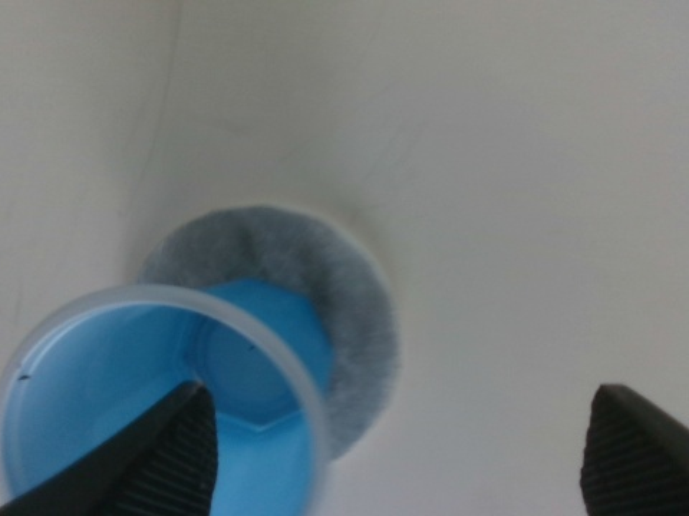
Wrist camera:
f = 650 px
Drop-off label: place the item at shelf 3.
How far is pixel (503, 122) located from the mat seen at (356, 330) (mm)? Roughly 81 mm.
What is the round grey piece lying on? A pale, flat surface.
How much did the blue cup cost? Can't tell from the photo.
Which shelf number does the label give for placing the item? The label says shelf 3.
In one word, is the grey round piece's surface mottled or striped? Mottled
